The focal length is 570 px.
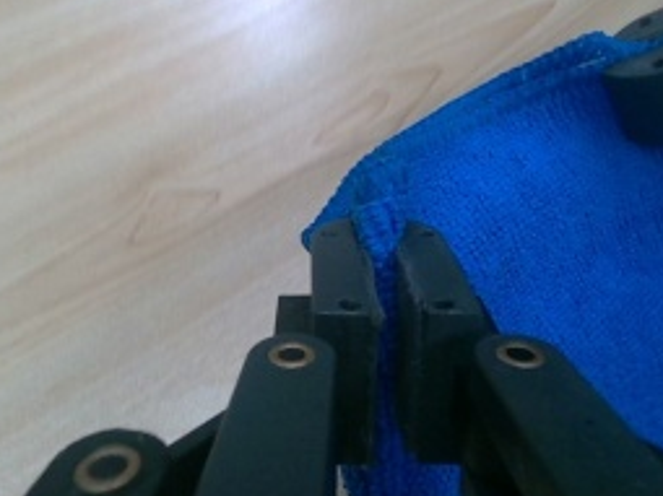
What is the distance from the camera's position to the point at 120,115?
193mm

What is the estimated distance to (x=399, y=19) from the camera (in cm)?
22.9

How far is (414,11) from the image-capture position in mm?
232

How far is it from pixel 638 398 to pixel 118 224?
0.481ft

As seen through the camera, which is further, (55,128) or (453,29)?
(453,29)

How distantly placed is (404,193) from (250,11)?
14.9 centimetres

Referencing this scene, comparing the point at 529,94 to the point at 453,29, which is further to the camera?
the point at 453,29

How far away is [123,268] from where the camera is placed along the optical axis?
16.4 cm

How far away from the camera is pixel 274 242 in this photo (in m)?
0.172

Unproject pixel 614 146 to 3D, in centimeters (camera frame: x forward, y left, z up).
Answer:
(13.1, -6.5, 2.3)

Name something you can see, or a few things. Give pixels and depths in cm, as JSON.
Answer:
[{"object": "blue towel", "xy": [661, 273], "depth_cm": 13.6}]

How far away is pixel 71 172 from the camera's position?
0.590ft

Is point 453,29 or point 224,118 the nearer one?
point 224,118

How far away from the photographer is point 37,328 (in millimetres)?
153

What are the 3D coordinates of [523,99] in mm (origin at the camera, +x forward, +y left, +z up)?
(128, -43, 34)

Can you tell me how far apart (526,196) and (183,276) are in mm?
97

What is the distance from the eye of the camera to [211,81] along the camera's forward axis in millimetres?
204

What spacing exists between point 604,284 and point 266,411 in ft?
0.333
